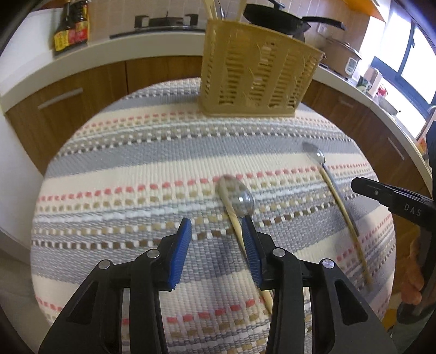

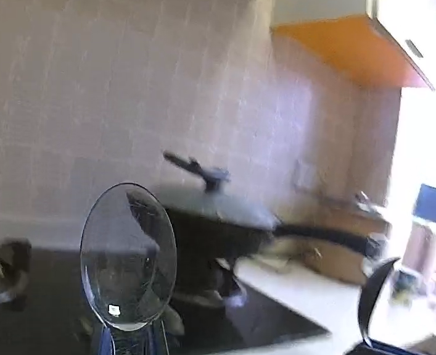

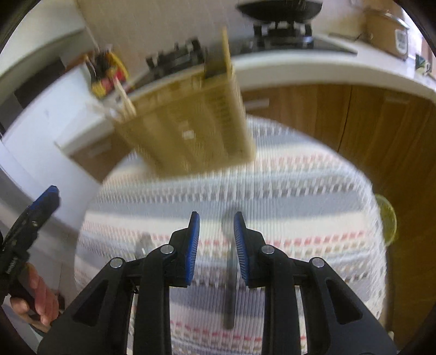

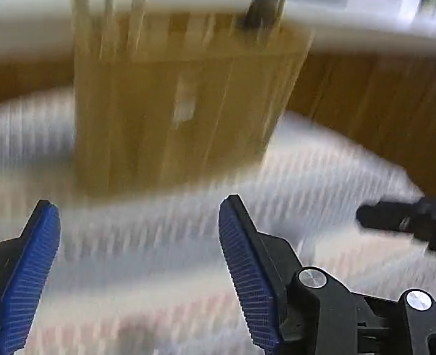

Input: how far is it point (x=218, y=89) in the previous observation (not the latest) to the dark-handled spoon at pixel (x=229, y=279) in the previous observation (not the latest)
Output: Around 216 mm.
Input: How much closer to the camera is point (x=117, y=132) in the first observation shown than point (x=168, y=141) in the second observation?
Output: 748 mm.
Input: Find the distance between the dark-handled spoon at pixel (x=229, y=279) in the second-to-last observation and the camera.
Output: Around 175 mm.
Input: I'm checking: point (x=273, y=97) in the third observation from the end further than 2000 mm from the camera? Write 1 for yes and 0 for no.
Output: 0
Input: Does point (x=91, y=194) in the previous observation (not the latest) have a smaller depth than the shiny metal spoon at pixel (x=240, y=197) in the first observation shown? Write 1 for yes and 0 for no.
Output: 0
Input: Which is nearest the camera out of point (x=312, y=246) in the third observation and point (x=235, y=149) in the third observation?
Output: Point (x=312, y=246) in the third observation.
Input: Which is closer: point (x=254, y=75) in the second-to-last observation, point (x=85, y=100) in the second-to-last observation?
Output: Point (x=254, y=75) in the second-to-last observation.
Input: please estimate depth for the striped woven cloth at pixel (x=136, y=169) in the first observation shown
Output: Around 166 mm.
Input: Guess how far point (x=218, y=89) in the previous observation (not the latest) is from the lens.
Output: Around 162 mm.
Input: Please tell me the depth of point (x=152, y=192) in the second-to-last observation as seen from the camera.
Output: Around 296 mm.
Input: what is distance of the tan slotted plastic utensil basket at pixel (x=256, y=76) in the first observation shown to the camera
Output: Around 193 mm.
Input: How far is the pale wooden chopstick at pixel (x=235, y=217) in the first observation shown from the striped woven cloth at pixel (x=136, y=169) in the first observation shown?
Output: Around 115 mm.
